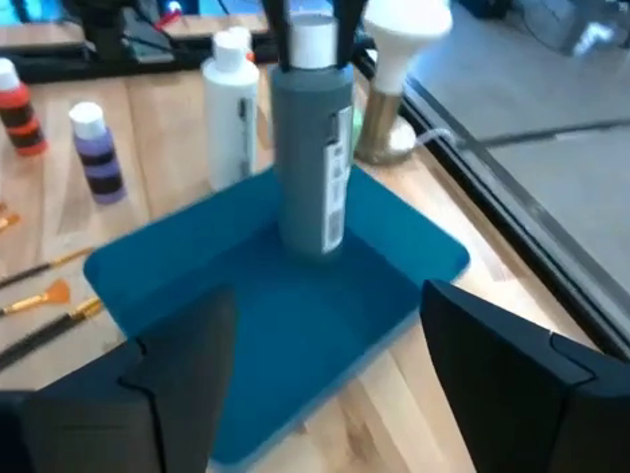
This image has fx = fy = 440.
Q: Suppose a grasp at the current spot misses the dark-handled brush at pixel [89, 309]. Seen from the camera, which side of the empty grasp is the dark-handled brush at pixel [89, 309] on, left or right?
A: left
Q: Suppose a grasp at the current spot misses the dark-handled brush at pixel [89, 309]. Seen from the camera, which side of the empty grasp is the dark-handled brush at pixel [89, 309] on, right or left?
A: left
